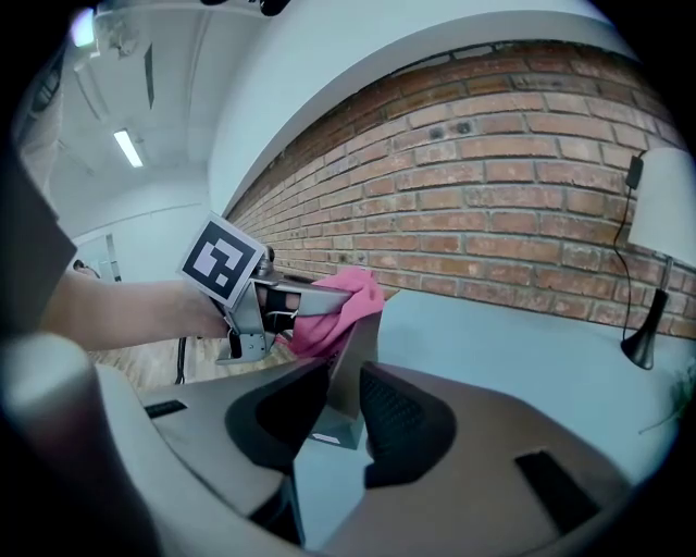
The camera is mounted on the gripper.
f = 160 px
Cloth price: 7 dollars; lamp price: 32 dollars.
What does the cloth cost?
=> 7 dollars
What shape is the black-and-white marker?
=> The marker is square.
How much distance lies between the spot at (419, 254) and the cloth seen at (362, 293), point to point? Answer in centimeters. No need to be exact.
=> Approx. 33 cm
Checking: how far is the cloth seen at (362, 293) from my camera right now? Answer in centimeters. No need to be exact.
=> Approx. 19 cm
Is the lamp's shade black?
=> No, the lamp's shade is white.
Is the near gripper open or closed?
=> Partly open
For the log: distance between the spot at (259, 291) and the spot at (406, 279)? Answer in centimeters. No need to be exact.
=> Approx. 44 cm
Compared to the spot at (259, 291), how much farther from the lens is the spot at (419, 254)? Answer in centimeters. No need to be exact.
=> Approx. 30 cm
